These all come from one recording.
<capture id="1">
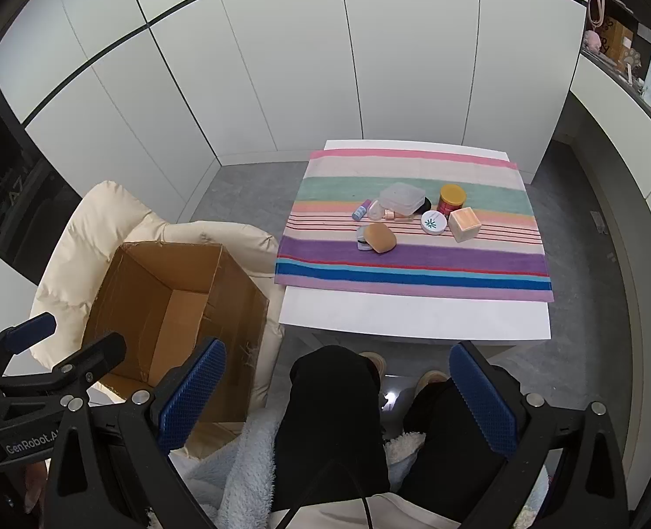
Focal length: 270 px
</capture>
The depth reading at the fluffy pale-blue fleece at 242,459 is 27 centimeters.
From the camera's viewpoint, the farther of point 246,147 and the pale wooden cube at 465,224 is point 246,147.
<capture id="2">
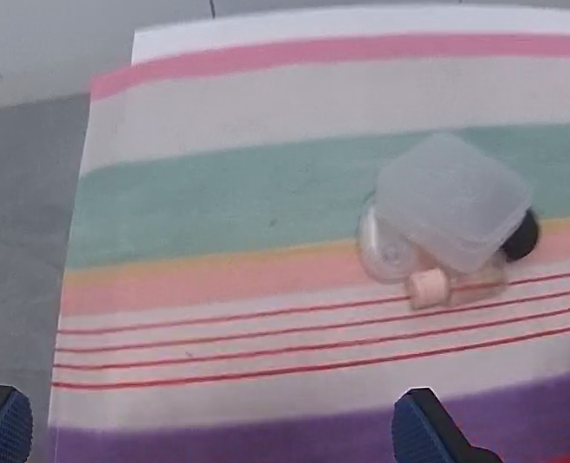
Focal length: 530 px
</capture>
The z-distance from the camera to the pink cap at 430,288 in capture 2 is 29 centimeters.
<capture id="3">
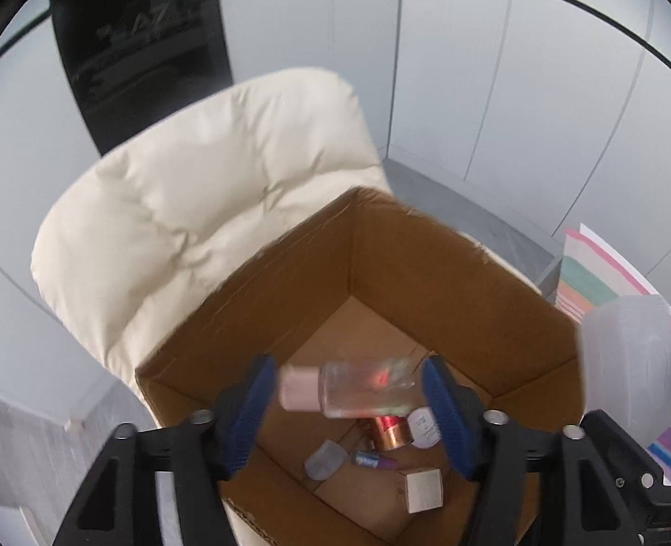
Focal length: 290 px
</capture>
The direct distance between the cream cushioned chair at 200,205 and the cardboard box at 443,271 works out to 29 centimeters.
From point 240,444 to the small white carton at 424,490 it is 28 centimeters.
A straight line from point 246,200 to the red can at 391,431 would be 34 centimeters long.
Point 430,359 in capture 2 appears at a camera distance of 29 centimeters.
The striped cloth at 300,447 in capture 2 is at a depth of 27 centimeters.
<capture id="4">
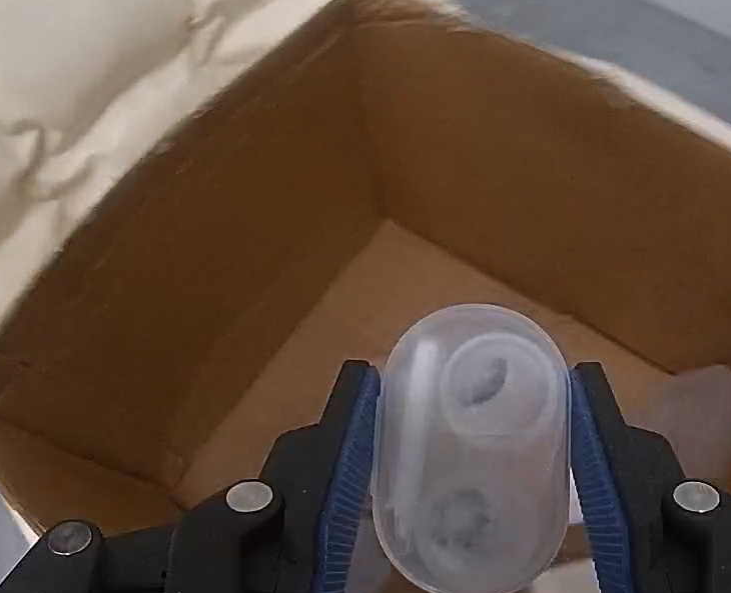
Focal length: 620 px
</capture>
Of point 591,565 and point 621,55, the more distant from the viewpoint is point 621,55.
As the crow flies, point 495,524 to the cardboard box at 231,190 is 23 centimeters.
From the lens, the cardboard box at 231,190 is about 30 centimeters away.
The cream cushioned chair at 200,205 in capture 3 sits 32 centimeters from the camera.
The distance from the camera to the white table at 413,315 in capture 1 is 45 centimeters.
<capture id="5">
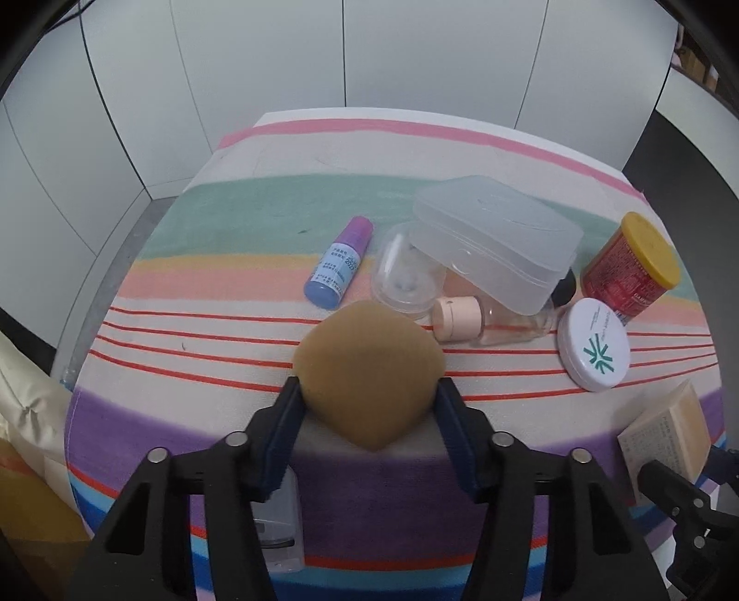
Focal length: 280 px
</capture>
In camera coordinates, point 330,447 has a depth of 11 centimeters.
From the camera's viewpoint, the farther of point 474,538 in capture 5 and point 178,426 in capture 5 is point 178,426 in capture 5.
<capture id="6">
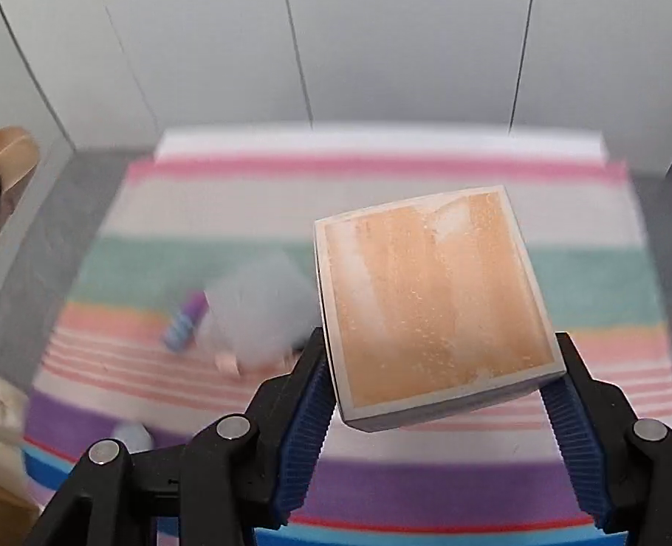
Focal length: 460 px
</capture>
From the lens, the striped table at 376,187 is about 45 centimeters away.
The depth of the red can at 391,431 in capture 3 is 28 centimeters.
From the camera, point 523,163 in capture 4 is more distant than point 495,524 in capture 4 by 19 centimeters.
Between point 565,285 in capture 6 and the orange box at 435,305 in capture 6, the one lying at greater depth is point 565,285 in capture 6.
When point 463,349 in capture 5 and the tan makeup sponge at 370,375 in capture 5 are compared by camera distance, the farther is point 463,349 in capture 5.
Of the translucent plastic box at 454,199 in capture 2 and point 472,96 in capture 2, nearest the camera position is the translucent plastic box at 454,199 in capture 2.
